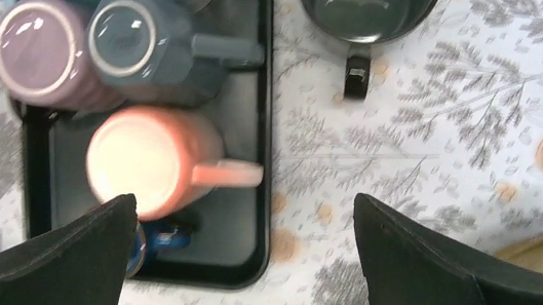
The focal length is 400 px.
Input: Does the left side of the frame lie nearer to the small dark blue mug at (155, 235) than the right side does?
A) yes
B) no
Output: A) yes
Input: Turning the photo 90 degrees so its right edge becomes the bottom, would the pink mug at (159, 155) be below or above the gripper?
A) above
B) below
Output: A) above
